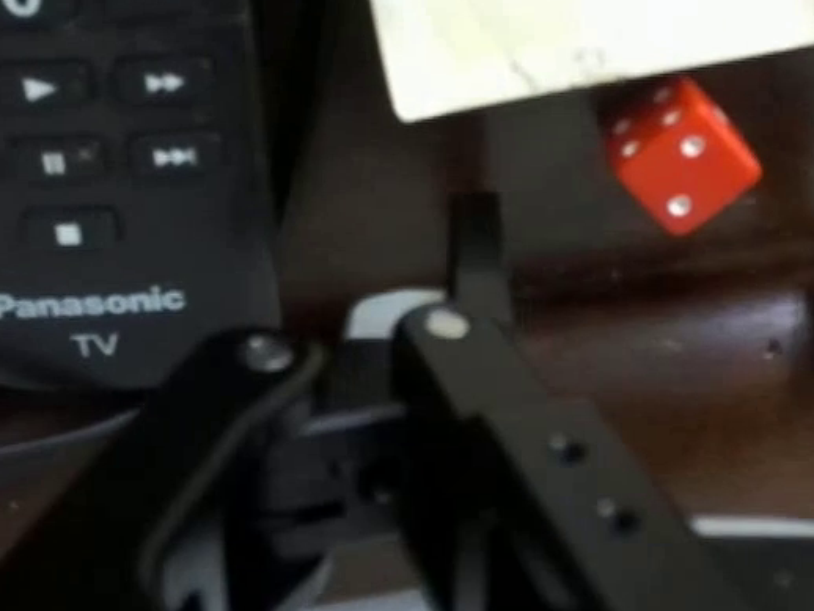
Input: Taking the small red die as the fixed target, in which direction, right or left, must the remote travel within the frame?
Output: right
Input: Is the small red die less broad than 0.03 metres? Yes or no?
Output: Yes
Input: Tell me whether the small red die needs to go down or up in the image to reach the remote.
Output: up
